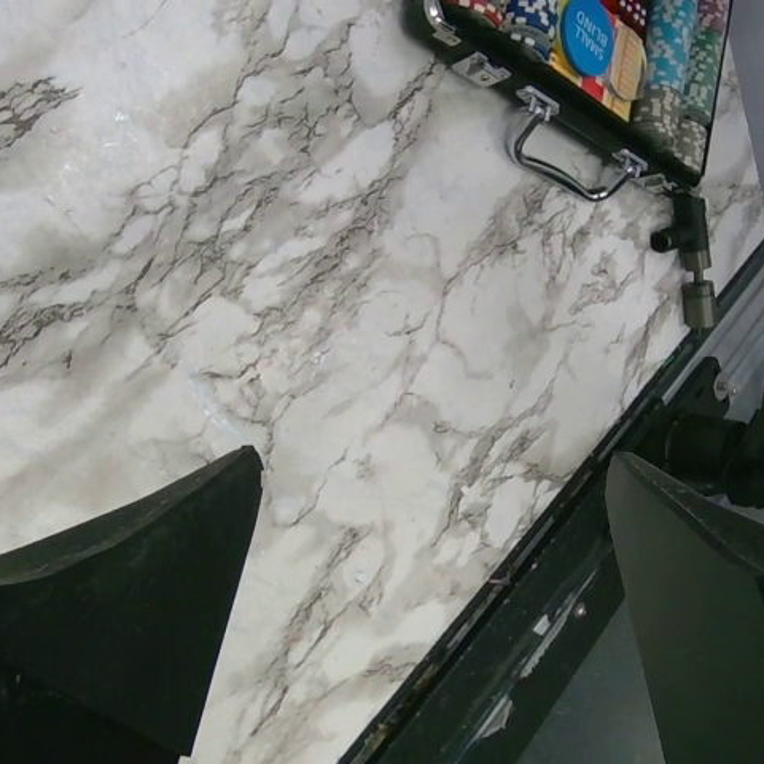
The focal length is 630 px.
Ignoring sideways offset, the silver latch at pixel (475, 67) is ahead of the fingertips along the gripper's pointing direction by 30.1 centimetres.
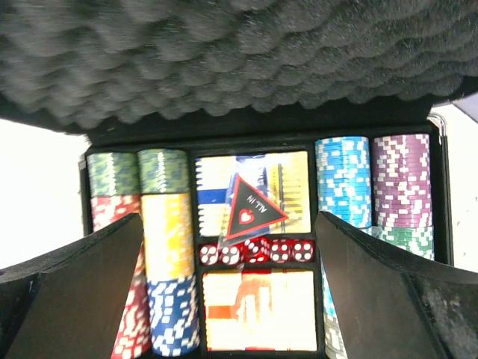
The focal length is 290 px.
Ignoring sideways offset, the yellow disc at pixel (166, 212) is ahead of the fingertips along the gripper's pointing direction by 4.9 centimetres.
